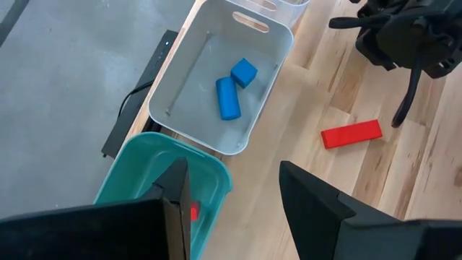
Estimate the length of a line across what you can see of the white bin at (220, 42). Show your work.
Physical size ≈ 15.4 cm
Opposite edges: (175, 54), (267, 95)
Size in the image = √((267 - 175)² + (95 - 54)²) = 101 px
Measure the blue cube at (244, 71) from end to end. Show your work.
Physical size ≈ 3.5 cm
Opposite edges: (235, 81), (251, 65)
Size in the image = √((251 - 235)² + (81 - 65)²) = 23 px
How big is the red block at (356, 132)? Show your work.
Physical size ≈ 9.2 cm
Opposite edges: (323, 140), (379, 128)
Size in the image = √((379 - 323)² + (140 - 128)²) = 57 px
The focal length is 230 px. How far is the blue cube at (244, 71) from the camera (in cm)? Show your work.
Depth = focal length × physical size / size in the image = 230 × 3.5 / 23 = 35.0 cm
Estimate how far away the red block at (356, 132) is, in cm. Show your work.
Depth = focal length × physical size / size in the image = 230 × 9.2 / 57 = 37.1 cm
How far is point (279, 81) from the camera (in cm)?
38.6
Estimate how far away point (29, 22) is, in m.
1.306
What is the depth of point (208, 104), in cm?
37.6
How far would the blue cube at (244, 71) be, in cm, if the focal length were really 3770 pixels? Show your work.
Depth = focal length × physical size / size in the image = 3770 × 3.5 / 23 = 573.7 cm
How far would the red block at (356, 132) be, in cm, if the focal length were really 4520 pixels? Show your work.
Depth = focal length × physical size / size in the image = 4520 × 9.2 / 57 = 729.5 cm
